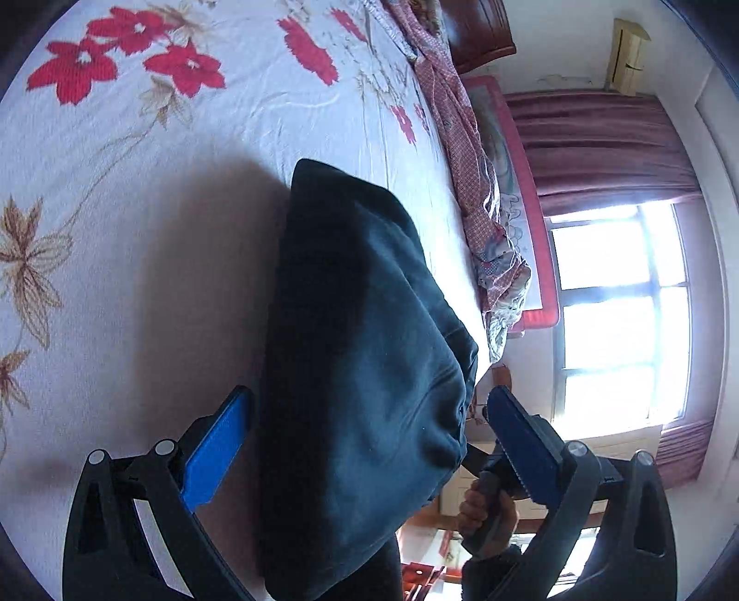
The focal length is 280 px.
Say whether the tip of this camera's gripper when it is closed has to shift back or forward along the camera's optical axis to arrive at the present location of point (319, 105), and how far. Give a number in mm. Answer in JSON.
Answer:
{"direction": "forward", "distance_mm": 76}

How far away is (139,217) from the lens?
83 millimetres

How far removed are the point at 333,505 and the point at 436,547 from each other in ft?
11.702

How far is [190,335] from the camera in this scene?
0.104 metres

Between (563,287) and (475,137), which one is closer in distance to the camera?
(475,137)

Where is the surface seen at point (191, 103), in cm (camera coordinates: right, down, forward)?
(-9.4, -11.0, 9.8)

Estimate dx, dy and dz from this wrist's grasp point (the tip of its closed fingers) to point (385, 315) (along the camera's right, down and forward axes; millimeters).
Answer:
(8, -32, 7)

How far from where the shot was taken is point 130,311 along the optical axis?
7.9 centimetres

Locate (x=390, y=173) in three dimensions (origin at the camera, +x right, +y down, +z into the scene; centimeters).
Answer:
(2.8, -18.0, 34.0)

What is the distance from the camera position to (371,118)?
0.308 meters

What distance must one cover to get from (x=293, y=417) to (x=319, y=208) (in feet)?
0.343

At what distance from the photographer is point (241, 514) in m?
0.106

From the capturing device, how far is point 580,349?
1.869m

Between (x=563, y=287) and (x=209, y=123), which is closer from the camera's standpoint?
(x=209, y=123)

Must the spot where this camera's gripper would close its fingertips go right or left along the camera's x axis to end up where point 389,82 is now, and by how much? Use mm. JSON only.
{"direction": "right", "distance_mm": 40}

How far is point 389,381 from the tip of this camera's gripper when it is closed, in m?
0.015

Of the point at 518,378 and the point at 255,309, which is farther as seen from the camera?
the point at 518,378

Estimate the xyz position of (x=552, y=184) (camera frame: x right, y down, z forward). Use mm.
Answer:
(1389, -960, 1674)

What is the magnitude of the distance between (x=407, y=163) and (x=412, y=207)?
0.089 m

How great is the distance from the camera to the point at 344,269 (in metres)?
0.131

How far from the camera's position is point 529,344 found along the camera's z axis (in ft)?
6.852

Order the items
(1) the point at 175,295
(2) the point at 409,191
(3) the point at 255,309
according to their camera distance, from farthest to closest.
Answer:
1. (2) the point at 409,191
2. (3) the point at 255,309
3. (1) the point at 175,295

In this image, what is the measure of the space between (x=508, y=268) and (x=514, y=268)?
0.062m

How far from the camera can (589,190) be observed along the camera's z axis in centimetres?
151.0

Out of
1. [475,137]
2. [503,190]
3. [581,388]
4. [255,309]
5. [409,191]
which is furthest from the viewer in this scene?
[581,388]

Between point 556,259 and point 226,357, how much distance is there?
7.858ft

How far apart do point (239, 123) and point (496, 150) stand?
176.8 cm
